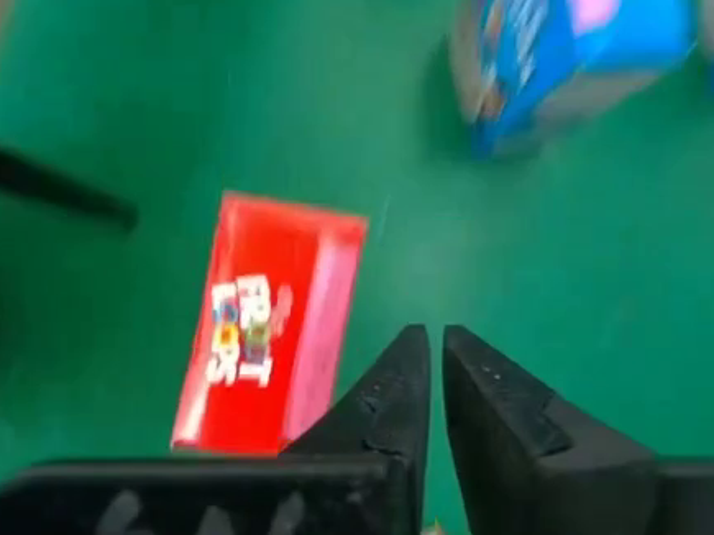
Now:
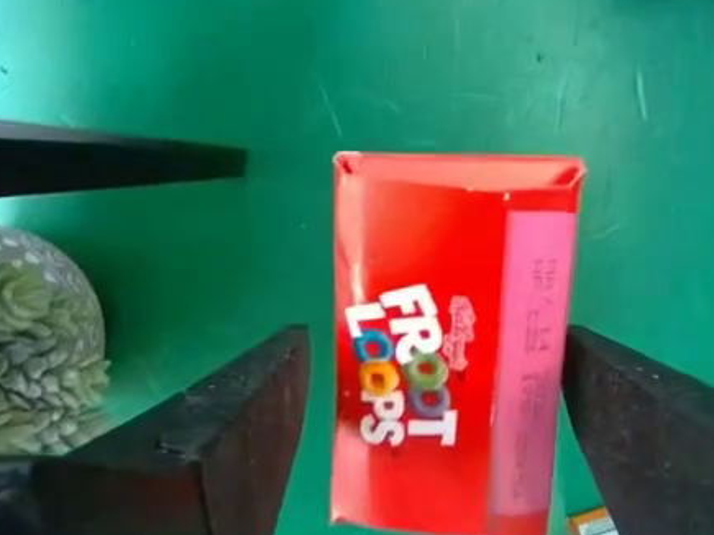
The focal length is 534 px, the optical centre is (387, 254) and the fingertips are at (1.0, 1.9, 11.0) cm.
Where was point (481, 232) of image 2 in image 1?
[303, 249]
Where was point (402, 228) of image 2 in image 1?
[257, 240]
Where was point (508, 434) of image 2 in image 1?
[302, 380]
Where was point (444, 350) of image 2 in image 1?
[271, 320]
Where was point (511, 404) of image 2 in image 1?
[306, 360]
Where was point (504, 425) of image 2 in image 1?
[300, 374]
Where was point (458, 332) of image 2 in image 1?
[281, 309]
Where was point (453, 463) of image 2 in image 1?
[264, 400]
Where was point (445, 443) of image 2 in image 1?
[261, 386]
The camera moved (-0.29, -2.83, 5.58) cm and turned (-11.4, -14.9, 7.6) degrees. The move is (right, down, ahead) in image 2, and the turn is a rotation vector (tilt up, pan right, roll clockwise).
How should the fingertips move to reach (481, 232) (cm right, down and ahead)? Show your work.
In image 1: (303, 249)
Lens distortion: small
Without the rotation = (303, 249) rotated by (11.4, 14.9, -7.6) degrees = (435, 143)
Disparity in y = 143 - 232 = -89 px
Pixels from centre = 143 - 254 = -111 px
Depth = (focal length * move down - pixels from centre * move ahead) / disparity = (534 * (-2.83) - (-111) * 5.58) / (-89) = (-1511.22 - (-619.38)) / (-89) = -891.84 / (-89) = 10.0 cm
Right of the camera = (x - centre x) * depth / focal length = (481 - 387) * 10.0 / 534 = 1.8 cm
Down from the camera = (y - centre y) * depth / focal length = (232 - 254) * 10.0 / 534 = -0.4 cm
From the fingertips = (right, down, depth) - fingertips = (1.8, -0.4, 10.0) - (1.0, 1.9, 11.0) = (0.8, -2.3, -1.0) cm
Between the fingers? no
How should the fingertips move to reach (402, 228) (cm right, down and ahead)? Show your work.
In image 1: (257, 240)
Lens distortion: small
Without the rotation = (257, 240) rotated by (11.4, 14.9, -7.6) degrees = (389, 142)
Disparity in y = 142 - 228 = -86 px
Pixels from centre = 142 - 254 = -112 px
Depth = (focal length * move down - pixels from centre * move ahead) / disparity = (534 * (-2.83) - (-112) * 5.58) / (-86) = (-1511.22 - (-624.96)) / (-86) = -886.26 / (-86) = 10.3 cm
Right of the camera = (x - centre x) * depth / focal length = (402 - 387) * 10.3 / 534 = 0.3 cm
Down from the camera = (y - centre y) * depth / focal length = (228 - 254) * 10.3 / 534 = -0.5 cm
From the fingertips = (right, down, depth) - fingertips = (0.3, -0.5, 10.3) - (1.0, 1.9, 11.0) = (-0.7, -2.4, -0.7) cm
Between the fingers? no
